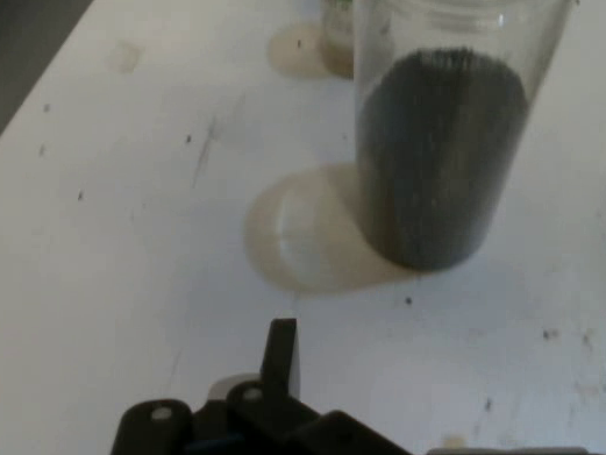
Q1. What's the distance to the jar at (449, 113) from the camera position? A rough figure will do. Don't use digits.
A1. two hundred nineteen millimetres

Q2. Let me check the distance from point (429, 395) to the jar at (449, 113). A rough figure will do. Don't use digits.
A2. one hundred thirty-four millimetres

Q3. Point (534, 400) from point (175, 279), distance? A rough figure will do. Don't use digits.
A3. one hundred sixty-nine millimetres

